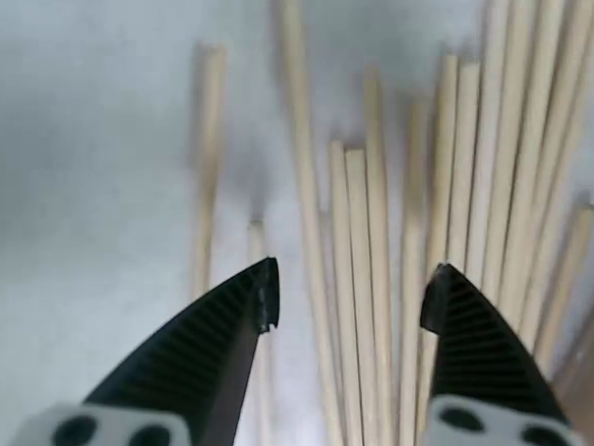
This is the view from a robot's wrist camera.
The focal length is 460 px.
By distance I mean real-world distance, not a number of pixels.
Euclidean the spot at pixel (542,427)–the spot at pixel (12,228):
15.1cm
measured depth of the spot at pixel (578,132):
15.2cm
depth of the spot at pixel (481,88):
14.6cm
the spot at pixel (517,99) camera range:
14.7cm
